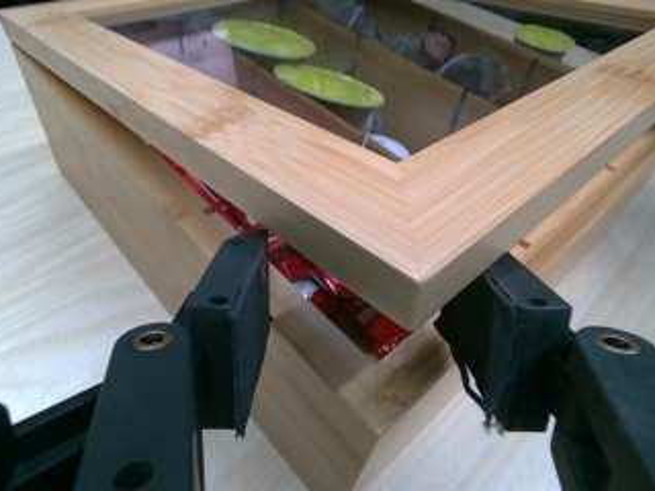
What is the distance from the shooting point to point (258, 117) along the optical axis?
4.05 inches

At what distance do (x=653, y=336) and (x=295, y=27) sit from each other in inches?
9.62

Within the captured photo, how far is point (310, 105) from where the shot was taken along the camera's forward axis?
18.4cm

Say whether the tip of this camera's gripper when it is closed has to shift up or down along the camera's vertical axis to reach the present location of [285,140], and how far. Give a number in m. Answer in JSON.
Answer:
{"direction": "up", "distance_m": 0.030}

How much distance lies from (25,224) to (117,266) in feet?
0.191

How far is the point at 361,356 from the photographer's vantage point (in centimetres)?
10.4

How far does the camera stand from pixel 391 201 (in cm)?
8.1

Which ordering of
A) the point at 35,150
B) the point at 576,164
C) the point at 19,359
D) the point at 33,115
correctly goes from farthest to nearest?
the point at 33,115 > the point at 35,150 > the point at 19,359 > the point at 576,164

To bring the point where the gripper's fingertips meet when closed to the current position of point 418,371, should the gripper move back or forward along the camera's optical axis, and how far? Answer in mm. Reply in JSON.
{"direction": "back", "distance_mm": 23}

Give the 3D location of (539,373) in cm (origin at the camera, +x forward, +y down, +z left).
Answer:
(7.2, 2.1, -3.4)

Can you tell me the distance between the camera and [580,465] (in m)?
0.063

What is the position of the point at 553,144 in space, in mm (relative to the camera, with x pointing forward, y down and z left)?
(99, -23, -50)

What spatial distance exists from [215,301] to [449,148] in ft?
0.192

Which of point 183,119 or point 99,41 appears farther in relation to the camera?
point 99,41

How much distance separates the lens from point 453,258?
0.071 meters

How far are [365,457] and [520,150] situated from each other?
2.90 inches

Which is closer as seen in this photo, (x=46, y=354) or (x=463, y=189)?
(x=463, y=189)

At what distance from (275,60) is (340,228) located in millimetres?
161

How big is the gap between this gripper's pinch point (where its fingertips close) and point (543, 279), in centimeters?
5.4

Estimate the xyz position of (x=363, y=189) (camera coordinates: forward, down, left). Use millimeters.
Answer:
(84, -11, -7)

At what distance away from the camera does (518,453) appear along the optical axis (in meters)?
0.169

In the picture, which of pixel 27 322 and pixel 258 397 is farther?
pixel 27 322

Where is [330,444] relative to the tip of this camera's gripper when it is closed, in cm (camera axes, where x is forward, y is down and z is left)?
(0.3, 4.5, 0.7)

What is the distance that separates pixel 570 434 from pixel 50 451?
7.5cm

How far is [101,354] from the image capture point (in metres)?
0.177

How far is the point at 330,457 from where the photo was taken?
4.75 inches

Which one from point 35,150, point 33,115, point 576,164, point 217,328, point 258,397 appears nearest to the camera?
point 217,328
